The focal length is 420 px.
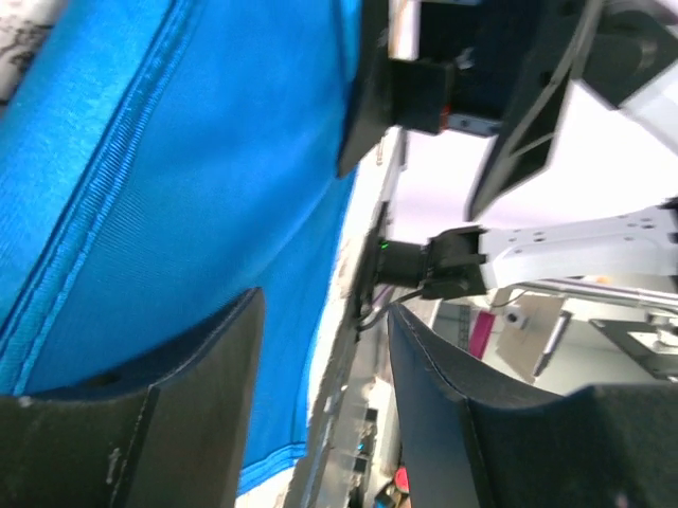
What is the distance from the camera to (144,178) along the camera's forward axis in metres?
0.098

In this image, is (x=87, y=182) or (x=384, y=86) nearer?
(x=87, y=182)

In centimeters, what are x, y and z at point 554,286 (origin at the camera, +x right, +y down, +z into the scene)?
(42.1, 5.4, 81.5)

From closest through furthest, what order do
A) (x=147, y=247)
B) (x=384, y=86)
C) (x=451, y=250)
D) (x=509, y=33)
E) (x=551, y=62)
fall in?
1. (x=147, y=247)
2. (x=551, y=62)
3. (x=509, y=33)
4. (x=384, y=86)
5. (x=451, y=250)

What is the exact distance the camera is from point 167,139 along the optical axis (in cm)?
10.3

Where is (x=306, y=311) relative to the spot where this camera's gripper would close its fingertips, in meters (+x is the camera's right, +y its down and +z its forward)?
(-0.016, 0.015, 0.119)

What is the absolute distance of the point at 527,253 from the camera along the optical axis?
1.549 feet

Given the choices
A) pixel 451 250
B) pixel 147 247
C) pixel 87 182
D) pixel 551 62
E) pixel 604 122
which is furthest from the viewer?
pixel 604 122

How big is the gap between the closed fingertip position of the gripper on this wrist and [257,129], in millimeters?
71

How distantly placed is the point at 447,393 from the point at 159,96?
0.090 metres

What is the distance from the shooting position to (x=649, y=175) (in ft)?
2.265

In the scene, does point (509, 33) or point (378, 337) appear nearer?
point (509, 33)

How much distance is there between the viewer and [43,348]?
0.256ft

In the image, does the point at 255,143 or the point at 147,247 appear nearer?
the point at 147,247

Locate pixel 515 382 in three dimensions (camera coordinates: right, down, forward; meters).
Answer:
(0.033, 0.023, 0.078)

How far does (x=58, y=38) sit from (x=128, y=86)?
0.017 m

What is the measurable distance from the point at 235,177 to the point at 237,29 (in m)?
0.045

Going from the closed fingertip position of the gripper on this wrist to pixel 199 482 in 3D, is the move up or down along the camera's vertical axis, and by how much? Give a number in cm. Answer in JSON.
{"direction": "down", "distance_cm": 2.6}

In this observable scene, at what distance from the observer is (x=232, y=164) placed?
13.9 cm

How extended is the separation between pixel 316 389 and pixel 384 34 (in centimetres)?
27.5

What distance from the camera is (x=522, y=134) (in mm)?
242

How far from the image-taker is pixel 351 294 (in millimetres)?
454

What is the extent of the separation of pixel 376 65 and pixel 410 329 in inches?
8.37

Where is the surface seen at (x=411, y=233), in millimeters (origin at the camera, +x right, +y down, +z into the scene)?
(152, -56, 906)

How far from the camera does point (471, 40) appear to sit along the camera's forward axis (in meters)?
0.254

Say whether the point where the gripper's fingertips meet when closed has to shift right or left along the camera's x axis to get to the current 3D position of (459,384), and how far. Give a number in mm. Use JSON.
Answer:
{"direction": "right", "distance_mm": 28}

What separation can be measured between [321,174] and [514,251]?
12.63 inches
